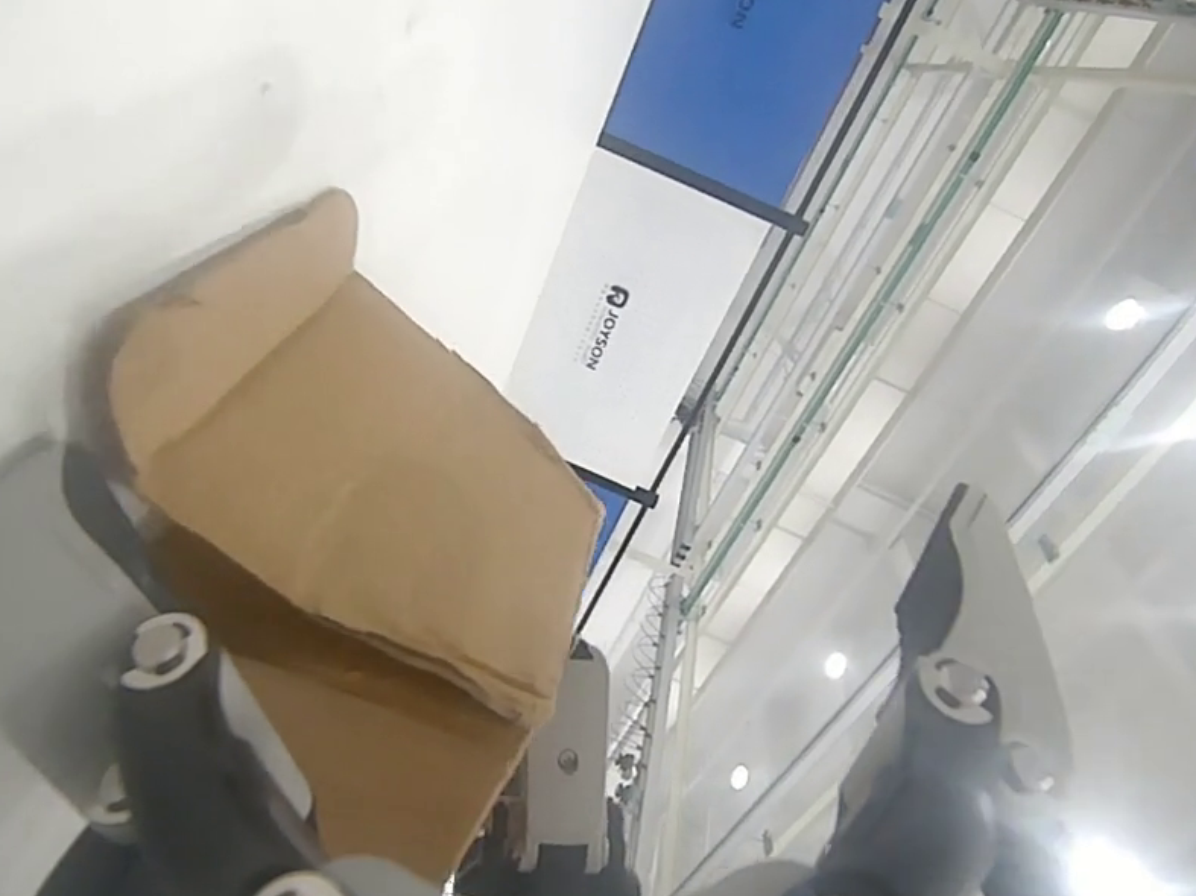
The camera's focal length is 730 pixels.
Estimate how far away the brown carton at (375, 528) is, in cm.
12.5
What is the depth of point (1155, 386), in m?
4.089
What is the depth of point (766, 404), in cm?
630.0
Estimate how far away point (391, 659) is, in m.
0.129
